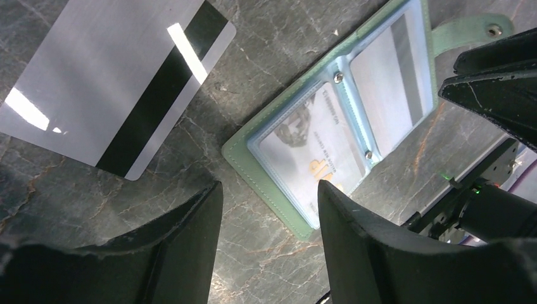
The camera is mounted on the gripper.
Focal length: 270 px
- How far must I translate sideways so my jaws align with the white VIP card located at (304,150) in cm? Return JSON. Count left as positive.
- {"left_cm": -2.1}
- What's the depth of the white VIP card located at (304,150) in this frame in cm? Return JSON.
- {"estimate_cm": 16.0}
